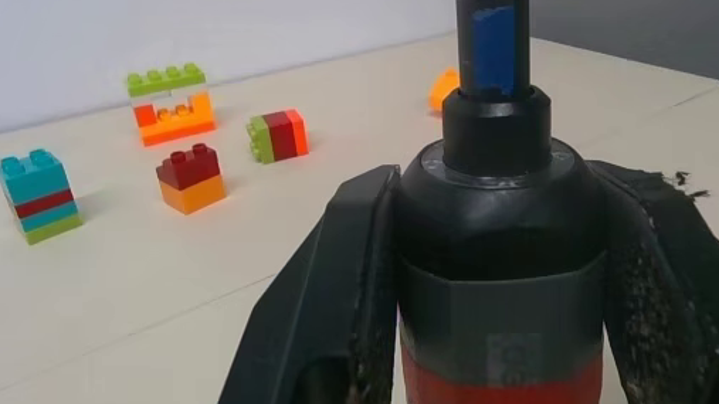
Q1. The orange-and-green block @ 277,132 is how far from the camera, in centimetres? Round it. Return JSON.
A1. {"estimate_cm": 44}

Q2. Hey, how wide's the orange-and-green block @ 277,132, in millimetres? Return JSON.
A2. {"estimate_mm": 42}

